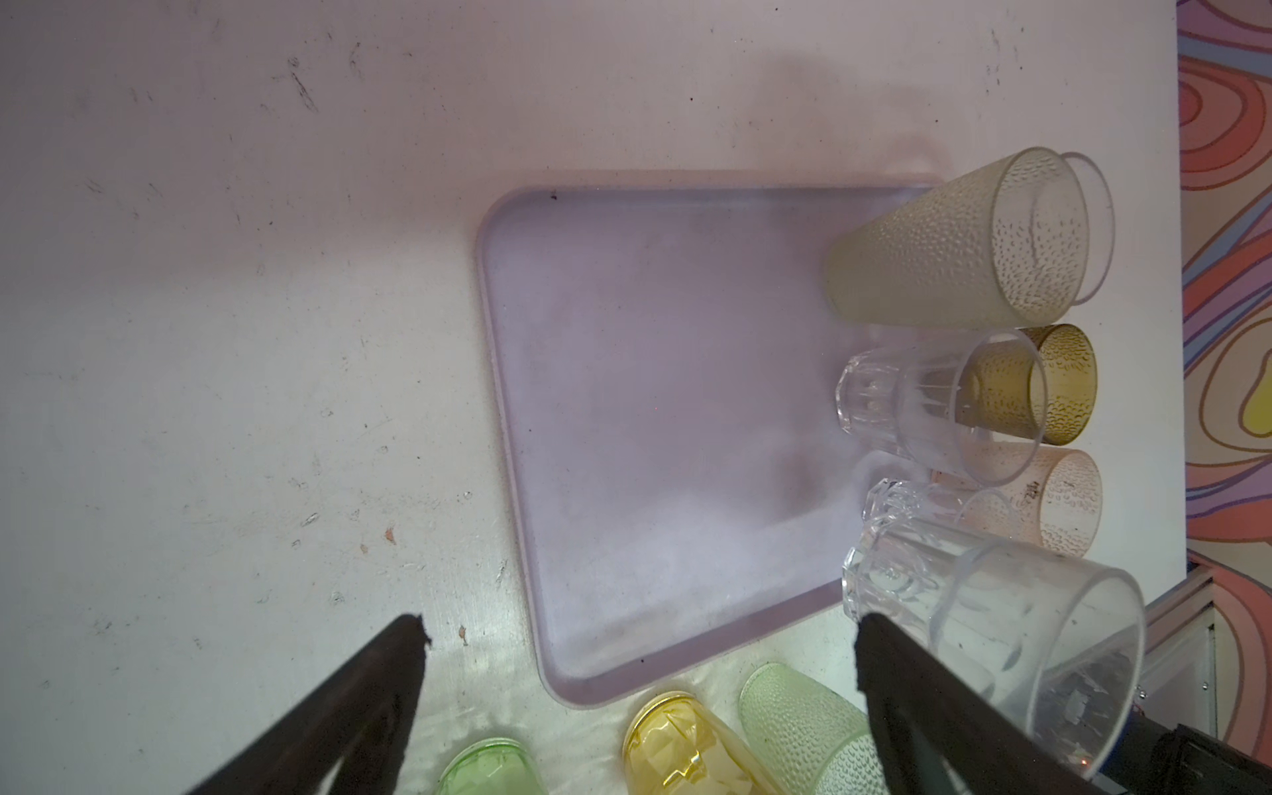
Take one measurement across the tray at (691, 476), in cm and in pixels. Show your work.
Real size ≈ 27.1 cm
Opposite edges: (700, 190), (707, 658)
Size in pixels = √((707 − 700)² + (658 − 190)²) = 468 px
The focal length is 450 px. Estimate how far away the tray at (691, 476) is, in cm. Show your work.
Distance from the camera = focal length × real size / size in pixels = 450 × 27.1 / 468 = 26.1 cm
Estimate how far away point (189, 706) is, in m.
0.196
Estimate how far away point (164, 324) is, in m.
0.186
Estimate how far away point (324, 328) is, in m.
0.206
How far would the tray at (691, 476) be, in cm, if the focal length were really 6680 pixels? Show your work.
Distance from the camera = focal length × real size / size in pixels = 6680 × 27.1 / 468 = 386.8 cm
